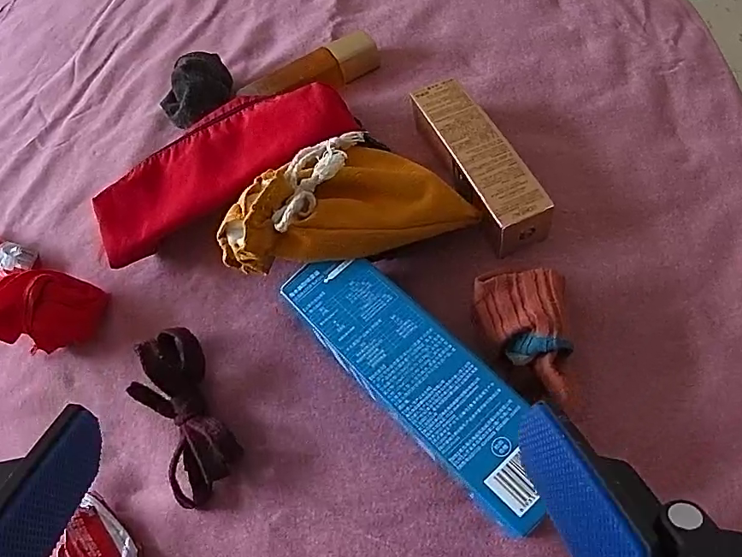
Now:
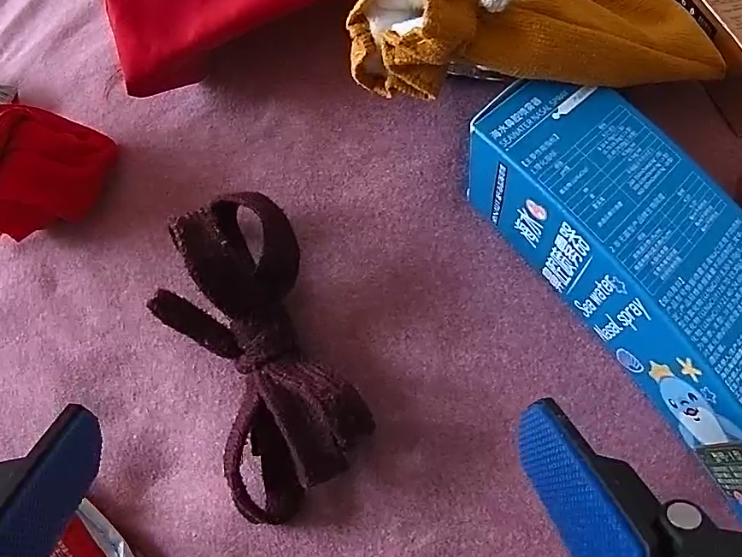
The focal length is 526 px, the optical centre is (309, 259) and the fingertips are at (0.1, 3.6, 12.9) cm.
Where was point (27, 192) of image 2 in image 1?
[54, 325]
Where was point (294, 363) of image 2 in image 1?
[202, 418]
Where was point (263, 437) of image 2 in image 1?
[187, 459]
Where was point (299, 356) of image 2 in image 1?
[205, 415]
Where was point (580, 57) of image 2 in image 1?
[335, 247]
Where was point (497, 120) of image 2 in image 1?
[294, 286]
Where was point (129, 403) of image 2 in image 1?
[119, 449]
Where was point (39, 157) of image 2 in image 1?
[59, 305]
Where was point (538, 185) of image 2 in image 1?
[310, 321]
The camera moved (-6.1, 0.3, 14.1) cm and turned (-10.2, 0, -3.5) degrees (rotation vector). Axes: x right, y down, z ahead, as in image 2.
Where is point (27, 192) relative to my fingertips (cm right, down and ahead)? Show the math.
In image 1: (54, 325)
Lens distortion: too large to triangulate
Depth ≈ 19.0 cm
Right of the camera ≈ -11.4 cm
Down from the camera ≈ -2.7 cm
Offset = (right, down, depth) − fingertips = (-11.4, -2.7, 19.0) − (0.1, 3.6, 12.9) = (-11.5, -6.3, 6.1) cm
Between the fingers? no
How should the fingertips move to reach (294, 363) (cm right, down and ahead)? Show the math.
In image 1: (202, 418)
Lens distortion: too large to triangulate
Depth ≈ 16.0 cm
Right of the camera = (x − centre x) × depth / focal length = (294 − 309) × 16.0 / 526 = -0.5 cm
Down from the camera = (y − centre y) × depth / focal length = (363 − 259) × 16.0 / 526 = 3.2 cm
Offset = (right, down, depth) − fingertips = (-0.5, 3.2, 16.0) − (0.1, 3.6, 12.9) = (-0.6, -0.4, 3.1) cm
Between the fingers? no
